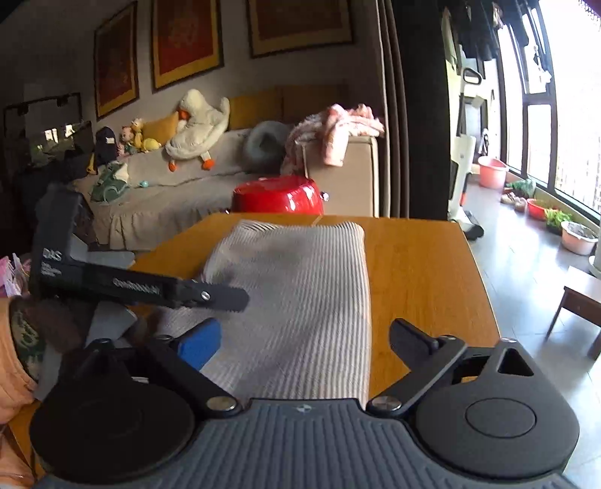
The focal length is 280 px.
The distance between the lens and pixel (348, 264) is 285 mm.
Seen from the camera, pixel (517, 267) lies further off than pixel (412, 410) by about 1174 mm.
Between pixel (511, 278) and pixel (209, 167), the distance is 1856 mm.
Looking at pixel (377, 356) and pixel (387, 162), what sits nearer the lens is pixel (377, 356).
The distance between the lens and pixel (511, 278) is 1156 mm.
The distance from the camera to pixel (209, 167) is 1628 mm.
Pixel (412, 410) lies at a distance from pixel (387, 162) of about 1074 mm.
